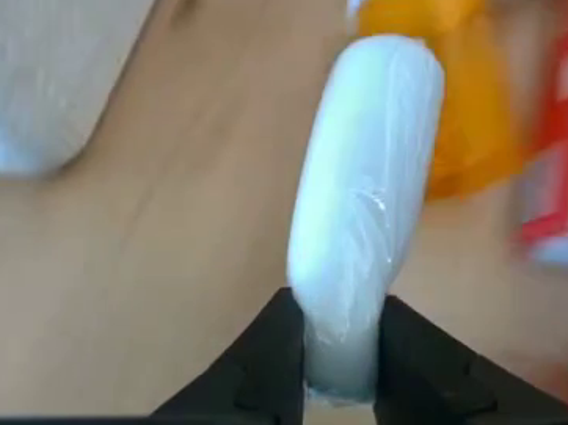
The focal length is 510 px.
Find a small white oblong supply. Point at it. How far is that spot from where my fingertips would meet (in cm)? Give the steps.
Where the fingertips would meet: pixel (335, 312), depth ≈ 11.0 cm
Small white oblong supply: pixel (369, 154), depth ≈ 9.7 cm
Forward = object depth - fingertip depth = 9.7 - 11.0 = -1.3 cm
Right of the fingertips ≈ 0.5 cm
Down from the fingertips ≈ -3.2 cm
Total distance = √(forward² + right² + down²) = √((-1.3)² + 0.5² + (-3.2)²) = 3.5 cm
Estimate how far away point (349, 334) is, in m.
0.090
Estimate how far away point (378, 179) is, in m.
0.096
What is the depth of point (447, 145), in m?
0.162
